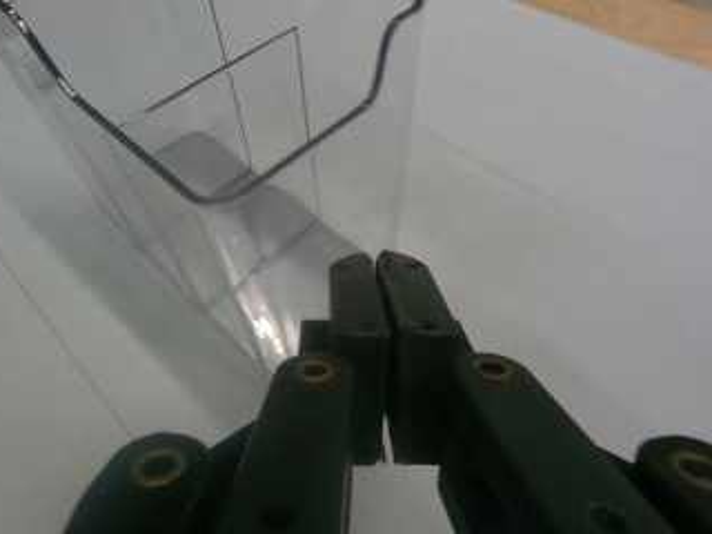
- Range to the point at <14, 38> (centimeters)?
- Approx. 12 centimeters.
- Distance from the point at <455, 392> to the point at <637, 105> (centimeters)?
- Approx. 22 centimeters.
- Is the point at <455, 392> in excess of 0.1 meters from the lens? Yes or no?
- No.
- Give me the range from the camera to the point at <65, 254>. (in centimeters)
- Approx. 19 centimeters.
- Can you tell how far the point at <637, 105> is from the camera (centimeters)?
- Approx. 23 centimeters.
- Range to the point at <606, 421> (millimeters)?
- Approx. 150 millimeters.
